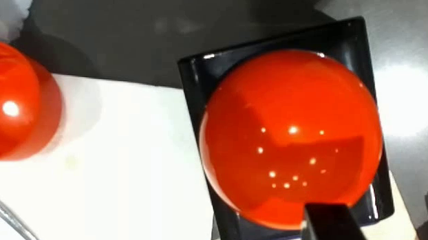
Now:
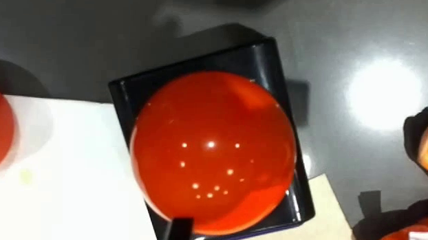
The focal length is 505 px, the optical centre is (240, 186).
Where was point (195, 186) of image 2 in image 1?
[271, 174]
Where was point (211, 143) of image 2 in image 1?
[293, 128]
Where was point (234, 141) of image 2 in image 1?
[318, 127]
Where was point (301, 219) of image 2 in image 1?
[378, 216]
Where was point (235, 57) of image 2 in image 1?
[318, 37]
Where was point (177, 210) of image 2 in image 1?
[248, 200]
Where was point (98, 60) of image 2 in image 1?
[155, 40]
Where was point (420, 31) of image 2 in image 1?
out of view
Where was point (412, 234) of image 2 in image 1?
out of view
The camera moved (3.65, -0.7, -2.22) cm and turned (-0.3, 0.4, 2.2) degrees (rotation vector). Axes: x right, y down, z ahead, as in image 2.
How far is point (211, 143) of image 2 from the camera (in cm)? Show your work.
In image 1: (293, 128)
Lens distortion: small
Without the rotation = (293, 128) rotated by (0.3, -0.4, -2.2) degrees = (287, 123)
Shift in x = 287 - 211 = 76 px
Pixels from centre = 287 - 240 = 47 px
Depth = (focal length * move right - pixels from centre * move ahead) / shift = (505 * 3.65 - 47 * (-2.22)) / 76 = (1843.25 - (-104.34)) / 76 = 1947.59 / 76 = 25.6 cm
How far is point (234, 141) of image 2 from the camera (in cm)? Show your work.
In image 1: (318, 127)
Lens distortion: small
Without the rotation = (318, 127) rotated by (0.3, -0.4, -2.2) degrees = (312, 121)
Shift in x = 312 - 234 = 78 px
Pixels from centre = 312 - 240 = 72 px
Depth = (focal length * move right - pixels from centre * move ahead) / shift = (505 * 3.65 - 72 * (-2.22)) / 78 = (1843.25 - (-159.84)) / 78 = 2003.09 / 78 = 25.7 cm
